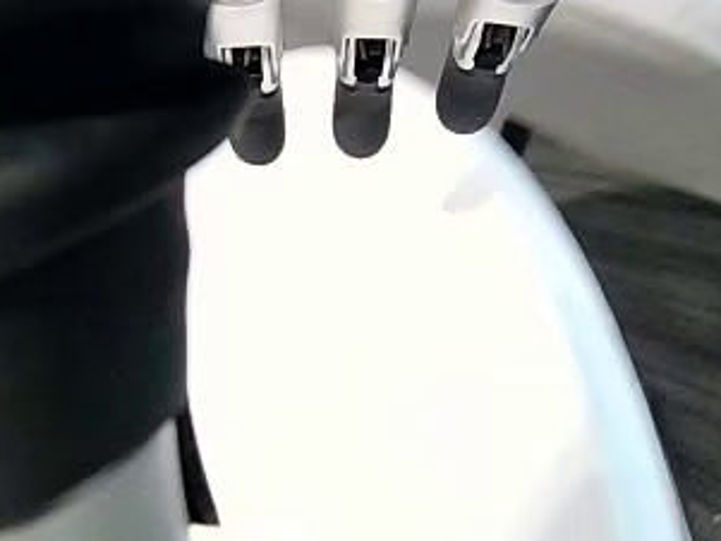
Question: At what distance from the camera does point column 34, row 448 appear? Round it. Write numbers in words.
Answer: Six centimetres

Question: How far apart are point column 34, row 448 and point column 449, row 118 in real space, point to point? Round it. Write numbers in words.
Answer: Thirteen centimetres

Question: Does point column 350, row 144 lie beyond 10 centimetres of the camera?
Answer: Yes

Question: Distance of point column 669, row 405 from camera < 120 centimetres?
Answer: Yes

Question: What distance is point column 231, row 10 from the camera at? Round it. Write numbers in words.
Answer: Twelve centimetres

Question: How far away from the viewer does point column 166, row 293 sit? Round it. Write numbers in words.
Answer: Six centimetres

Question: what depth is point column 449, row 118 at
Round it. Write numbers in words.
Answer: Seventeen centimetres

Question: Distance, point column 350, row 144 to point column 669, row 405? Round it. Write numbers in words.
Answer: Sixty-four centimetres

